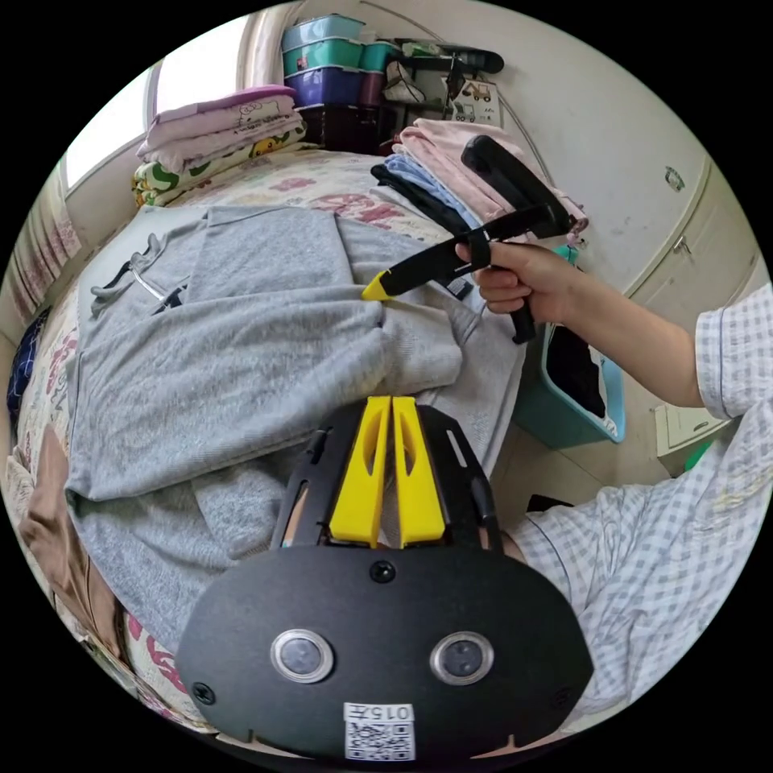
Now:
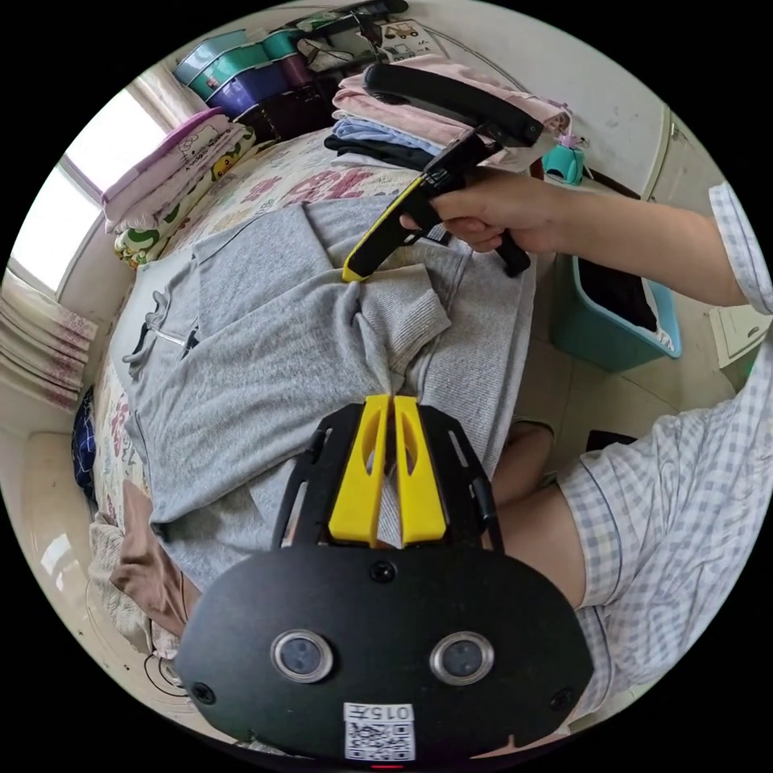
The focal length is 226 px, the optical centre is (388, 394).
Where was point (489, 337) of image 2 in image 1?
[486, 390]
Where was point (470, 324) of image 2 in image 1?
[471, 374]
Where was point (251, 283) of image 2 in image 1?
[261, 265]
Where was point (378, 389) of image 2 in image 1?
hidden
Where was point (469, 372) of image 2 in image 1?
[465, 417]
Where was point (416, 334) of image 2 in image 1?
[426, 371]
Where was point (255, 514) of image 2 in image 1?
[196, 519]
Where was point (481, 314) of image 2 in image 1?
[481, 368]
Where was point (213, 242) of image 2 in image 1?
[232, 212]
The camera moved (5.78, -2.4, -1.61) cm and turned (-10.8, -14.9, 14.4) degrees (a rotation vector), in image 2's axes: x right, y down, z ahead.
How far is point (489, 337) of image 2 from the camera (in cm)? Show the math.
Same point in image 1: (486, 390)
Lens distortion: too large to triangulate
Estimated depth ≈ 22.6 cm
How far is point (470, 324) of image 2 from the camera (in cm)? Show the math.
Same point in image 1: (471, 374)
Lens distortion: small
Without the rotation = (471, 374) rotated by (10.8, 14.9, -14.4) degrees = (537, 291)
Shift in x = 537 - 470 = 67 px
Pixels from centre = 537 - 388 = 149 px
Depth = (focal length · move right - pixels from centre · move ahead) / shift = (226 · 5.78 - 149 · (-1.61)) / 67 = (1306.28 - (-239.89)) / 67 = 1546.17 / 67 = 23.1 cm
